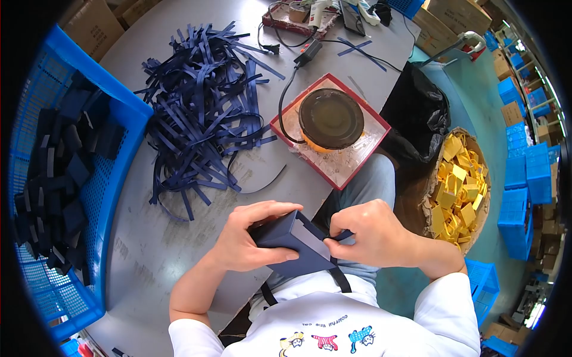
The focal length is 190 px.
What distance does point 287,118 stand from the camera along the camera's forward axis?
1.215 ft

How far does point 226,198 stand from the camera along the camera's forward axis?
1.132 feet

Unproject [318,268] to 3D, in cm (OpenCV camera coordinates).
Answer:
(3.2, 11.3, 22.2)

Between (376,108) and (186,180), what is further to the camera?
(376,108)

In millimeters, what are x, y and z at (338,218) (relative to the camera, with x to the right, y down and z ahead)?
(52, 42, 207)

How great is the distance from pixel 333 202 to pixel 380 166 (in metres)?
0.20

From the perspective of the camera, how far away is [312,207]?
0.36m

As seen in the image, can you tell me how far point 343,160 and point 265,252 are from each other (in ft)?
0.82

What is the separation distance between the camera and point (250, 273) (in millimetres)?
336

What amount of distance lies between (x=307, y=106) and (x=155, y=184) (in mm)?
357

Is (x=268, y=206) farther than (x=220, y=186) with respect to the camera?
No

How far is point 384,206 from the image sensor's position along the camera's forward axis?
205mm

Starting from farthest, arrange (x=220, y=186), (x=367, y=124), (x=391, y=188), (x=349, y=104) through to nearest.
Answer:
(x=391, y=188) → (x=367, y=124) → (x=220, y=186) → (x=349, y=104)

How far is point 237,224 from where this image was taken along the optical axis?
0.645 ft

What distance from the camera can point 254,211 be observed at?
201 millimetres

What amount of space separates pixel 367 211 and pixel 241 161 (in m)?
0.26

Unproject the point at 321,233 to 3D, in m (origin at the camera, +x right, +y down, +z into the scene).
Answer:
(0.037, 0.069, 0.238)

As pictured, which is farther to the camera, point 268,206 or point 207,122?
point 207,122

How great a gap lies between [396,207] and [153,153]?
1.03m

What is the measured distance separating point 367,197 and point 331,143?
221mm

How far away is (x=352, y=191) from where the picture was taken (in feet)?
1.59

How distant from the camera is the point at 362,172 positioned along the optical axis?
467 millimetres

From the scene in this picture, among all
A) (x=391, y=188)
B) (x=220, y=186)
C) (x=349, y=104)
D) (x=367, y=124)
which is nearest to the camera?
(x=349, y=104)
